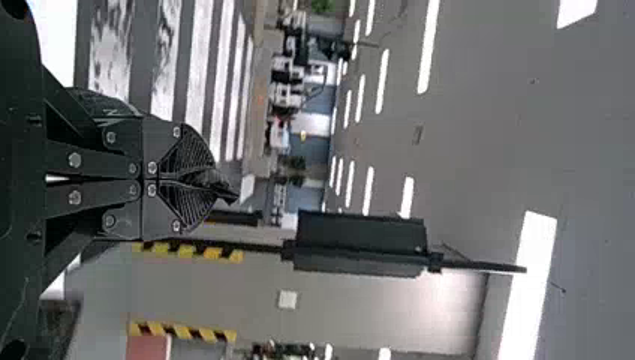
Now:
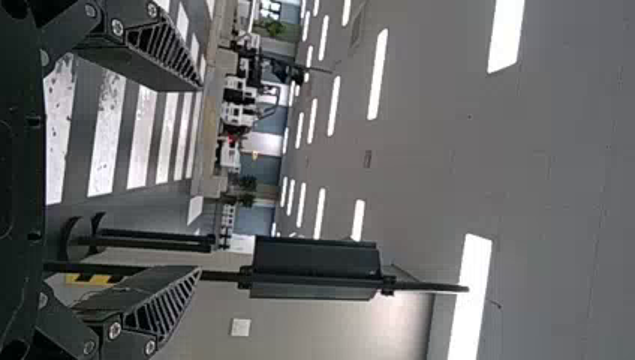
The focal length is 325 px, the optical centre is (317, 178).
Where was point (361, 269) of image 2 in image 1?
[407, 245]
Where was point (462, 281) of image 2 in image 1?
[519, 261]
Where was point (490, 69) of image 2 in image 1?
[560, 24]
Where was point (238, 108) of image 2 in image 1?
[286, 89]
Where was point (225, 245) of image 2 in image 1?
[277, 223]
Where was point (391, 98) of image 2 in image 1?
[443, 68]
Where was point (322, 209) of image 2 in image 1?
[370, 187]
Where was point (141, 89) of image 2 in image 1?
[191, 71]
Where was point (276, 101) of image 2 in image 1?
[323, 80]
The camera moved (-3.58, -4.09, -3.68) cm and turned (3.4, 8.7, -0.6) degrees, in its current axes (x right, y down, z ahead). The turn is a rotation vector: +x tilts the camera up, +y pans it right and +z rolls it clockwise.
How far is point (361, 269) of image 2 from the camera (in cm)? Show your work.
In image 1: (407, 245)
Lens distortion: small
With the camera's turn undone = (407, 245) rotated by (-3.4, -8.7, 0.6) degrees = (356, 264)
Shift in x = 356 - 361 = -5 px, too small to triangulate
Estimated depth ≈ 179.4 cm
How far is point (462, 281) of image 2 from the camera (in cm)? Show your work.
In image 1: (519, 261)
Lens distortion: small
With the camera's turn undone = (519, 261) rotated by (-3.4, -8.7, 0.6) degrees = (458, 276)
Shift in y = 276 - 281 = -5 px, too small to triangulate
Estimated depth ≈ 233.7 cm
